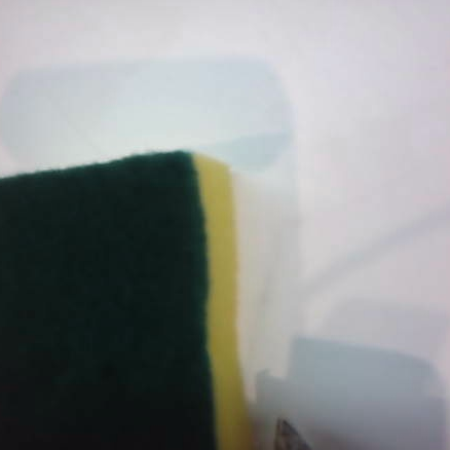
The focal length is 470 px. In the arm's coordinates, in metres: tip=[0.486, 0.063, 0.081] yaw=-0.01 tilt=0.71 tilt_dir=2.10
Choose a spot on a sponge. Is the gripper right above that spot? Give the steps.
Sponge: at (83, 327)
Where the gripper would land: (163, 403)
Offset right in the image ≈ -0.020 m
Offset up in the image ≈ 0.017 m
Image right, in the arm's axes = (cos(yaw), sin(yaw)) = (cos(-0.01), sin(-0.01)) = (1.000, -0.010)
Image up, in the arm's axes = (-sin(yaw), cos(yaw)) = (0.010, 1.000)
Move = offset right × image right + offset up × image up = -0.020 × (1.000, -0.010) + 0.017 × (0.010, 1.000) = (-0.020, 0.017) m
Goal = tip + move = (0.486, 0.063) + (-0.020, 0.017) = (0.466, 0.080) m
Length of the move = √((-0.020)² + 0.017²) = 0.026 m
Lined up (within 0.02 m)? 0.026 ≥ 0.02, so no
